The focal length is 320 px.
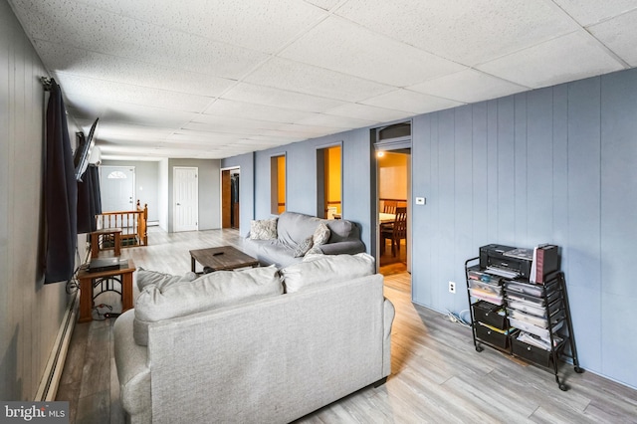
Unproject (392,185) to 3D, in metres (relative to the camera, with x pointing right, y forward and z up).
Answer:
(1.91, 8.20, 0.68)

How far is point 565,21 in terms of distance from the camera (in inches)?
65.5

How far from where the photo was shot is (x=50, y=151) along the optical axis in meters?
2.18

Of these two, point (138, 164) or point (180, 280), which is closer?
point (180, 280)

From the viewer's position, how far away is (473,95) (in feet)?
9.78

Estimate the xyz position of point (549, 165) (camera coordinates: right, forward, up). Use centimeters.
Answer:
(200, 275, 40)

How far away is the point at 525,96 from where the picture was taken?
2879mm

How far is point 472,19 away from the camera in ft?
5.40

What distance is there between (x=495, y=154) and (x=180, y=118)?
3.66m

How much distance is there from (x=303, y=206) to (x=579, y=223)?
4.35 metres

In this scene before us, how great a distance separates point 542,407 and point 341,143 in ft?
13.1

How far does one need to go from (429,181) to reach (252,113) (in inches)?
88.9

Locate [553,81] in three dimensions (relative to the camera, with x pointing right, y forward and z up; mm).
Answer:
(1905, 2574, 1059)

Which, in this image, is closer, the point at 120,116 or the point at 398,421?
the point at 398,421

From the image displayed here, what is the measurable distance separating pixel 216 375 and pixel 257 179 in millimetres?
6672

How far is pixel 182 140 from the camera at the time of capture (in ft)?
19.6

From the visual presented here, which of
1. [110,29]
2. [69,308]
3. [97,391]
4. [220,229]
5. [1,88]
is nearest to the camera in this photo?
[1,88]

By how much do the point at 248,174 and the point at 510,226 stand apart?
652 centimetres

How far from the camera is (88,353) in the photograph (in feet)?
9.14

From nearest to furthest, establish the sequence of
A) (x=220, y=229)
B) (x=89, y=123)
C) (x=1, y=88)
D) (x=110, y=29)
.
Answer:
(x=1, y=88) → (x=110, y=29) → (x=89, y=123) → (x=220, y=229)

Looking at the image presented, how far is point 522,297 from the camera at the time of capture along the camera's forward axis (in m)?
2.56

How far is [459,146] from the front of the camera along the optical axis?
345cm

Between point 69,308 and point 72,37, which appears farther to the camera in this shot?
point 69,308
